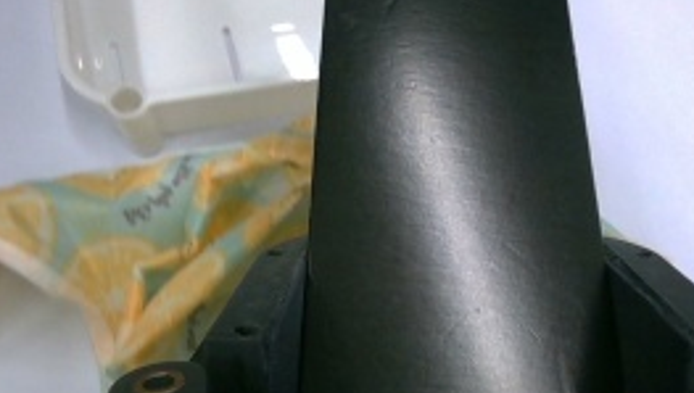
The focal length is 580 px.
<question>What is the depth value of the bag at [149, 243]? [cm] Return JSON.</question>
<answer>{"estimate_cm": 22.8}</answer>
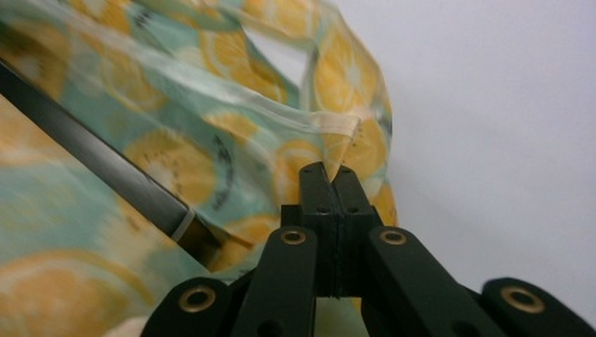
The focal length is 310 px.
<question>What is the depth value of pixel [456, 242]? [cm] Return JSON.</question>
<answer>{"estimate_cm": 15.0}</answer>
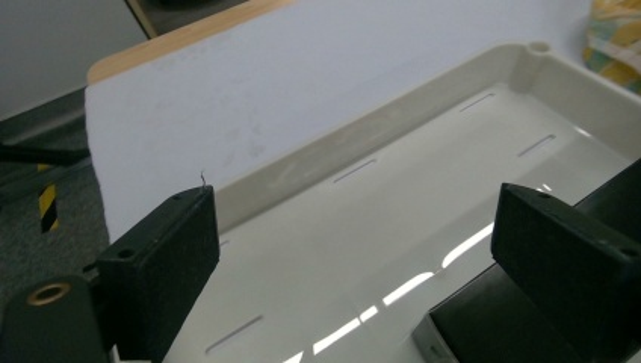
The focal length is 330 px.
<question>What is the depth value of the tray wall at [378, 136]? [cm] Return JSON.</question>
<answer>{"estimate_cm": 24.2}</answer>
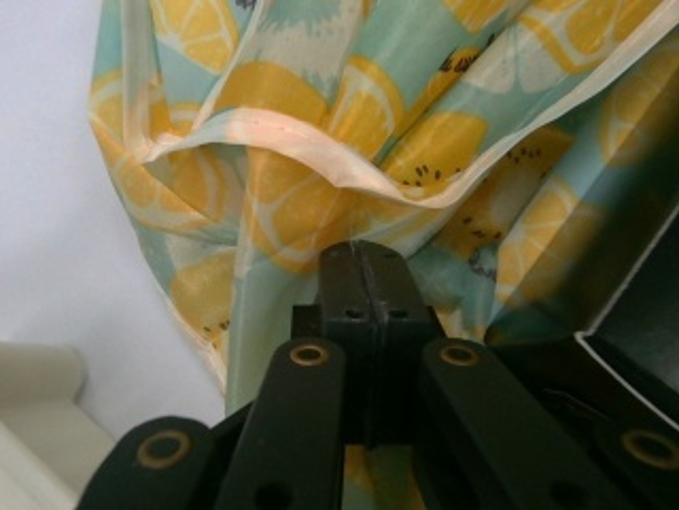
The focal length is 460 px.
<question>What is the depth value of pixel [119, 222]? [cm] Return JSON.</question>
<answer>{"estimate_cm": 12.4}</answer>
